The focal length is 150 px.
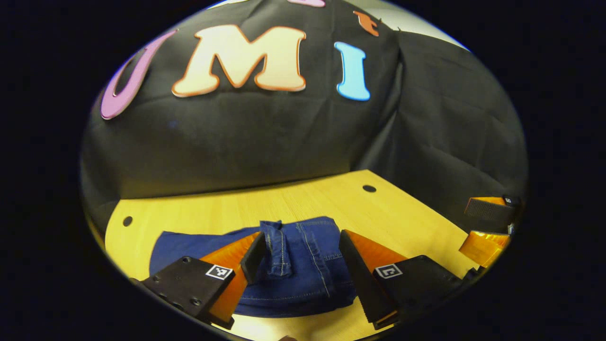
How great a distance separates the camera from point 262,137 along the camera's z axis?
369 mm

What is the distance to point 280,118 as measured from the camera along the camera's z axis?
14.25 inches

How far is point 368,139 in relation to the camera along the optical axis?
55.5 centimetres

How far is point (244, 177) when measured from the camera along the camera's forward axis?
40.8 centimetres

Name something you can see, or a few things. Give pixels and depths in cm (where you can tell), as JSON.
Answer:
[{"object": "dark blue jeans", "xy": [303, 272]}, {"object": "yellow wooden table", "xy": [303, 203], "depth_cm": 39.4}, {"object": "stitched cuff hem", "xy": [277, 248]}]

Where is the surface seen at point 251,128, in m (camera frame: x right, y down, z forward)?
(-0.126, -0.124, 0.343)

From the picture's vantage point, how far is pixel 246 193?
16.22 inches

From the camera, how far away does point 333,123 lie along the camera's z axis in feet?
1.45

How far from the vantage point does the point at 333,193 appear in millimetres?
451

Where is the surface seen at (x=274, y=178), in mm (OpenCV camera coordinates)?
(-86, 18, 454)

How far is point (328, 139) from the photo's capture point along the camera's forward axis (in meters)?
0.46

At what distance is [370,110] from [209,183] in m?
0.61

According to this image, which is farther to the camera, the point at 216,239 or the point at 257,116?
the point at 257,116

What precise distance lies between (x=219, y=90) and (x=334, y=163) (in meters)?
0.44

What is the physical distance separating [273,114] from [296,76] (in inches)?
5.19

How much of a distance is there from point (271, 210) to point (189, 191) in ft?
0.85

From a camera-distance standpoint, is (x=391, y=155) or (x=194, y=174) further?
(x=391, y=155)

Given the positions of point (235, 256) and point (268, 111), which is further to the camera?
point (268, 111)
